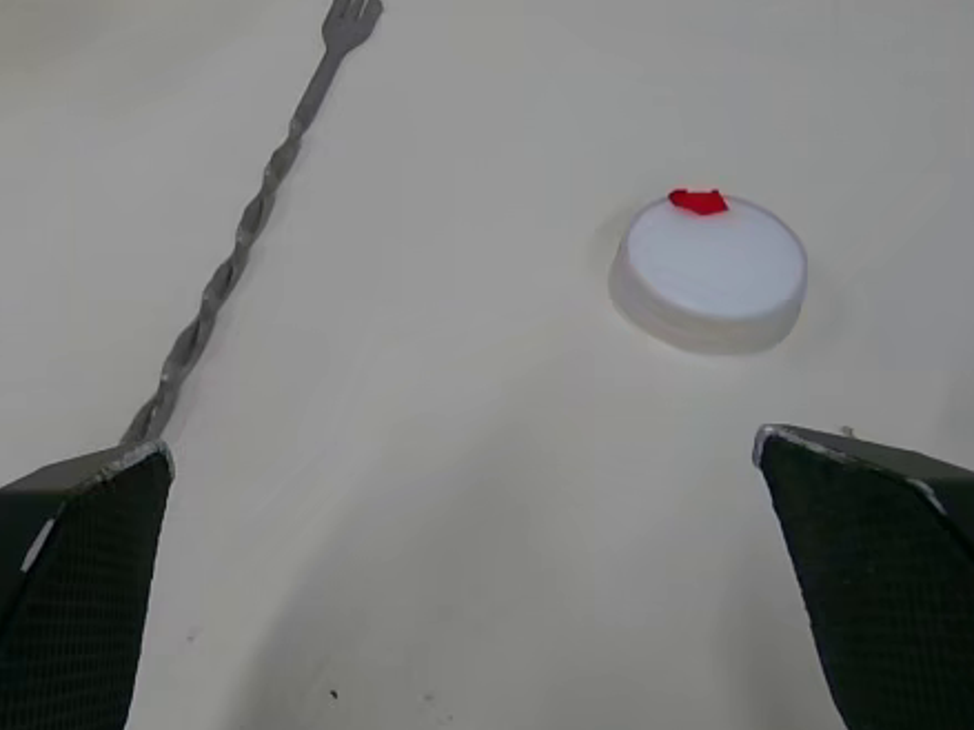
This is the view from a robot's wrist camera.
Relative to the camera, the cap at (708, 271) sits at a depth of 17.3 cm.
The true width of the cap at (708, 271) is 3.8 cm.
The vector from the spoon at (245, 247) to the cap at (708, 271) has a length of 9.8 cm.
